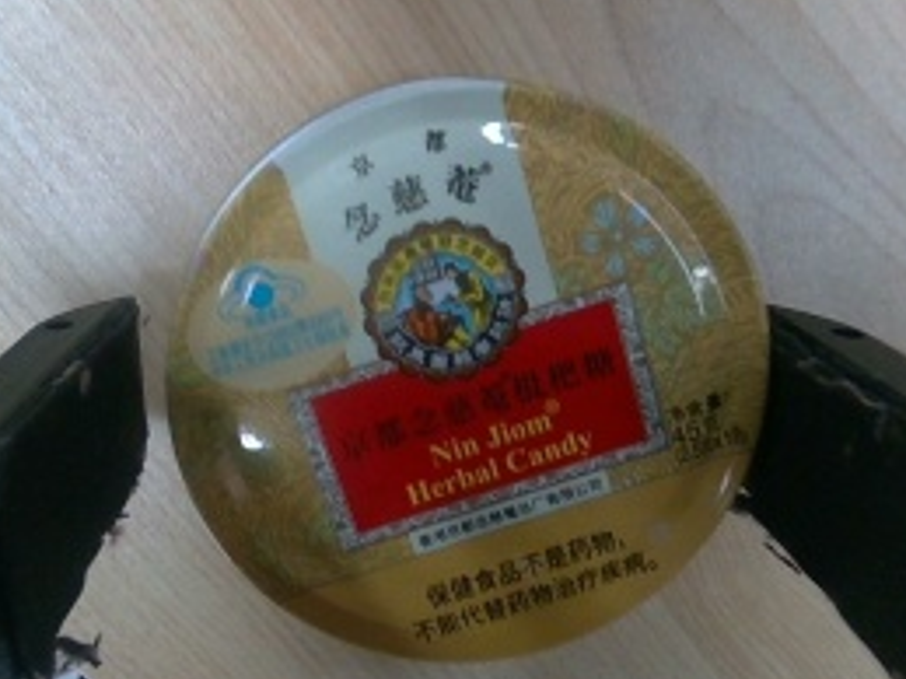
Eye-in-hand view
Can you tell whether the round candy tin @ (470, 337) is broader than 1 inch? yes
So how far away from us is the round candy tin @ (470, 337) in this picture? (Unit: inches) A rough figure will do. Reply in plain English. 3 inches from the camera.
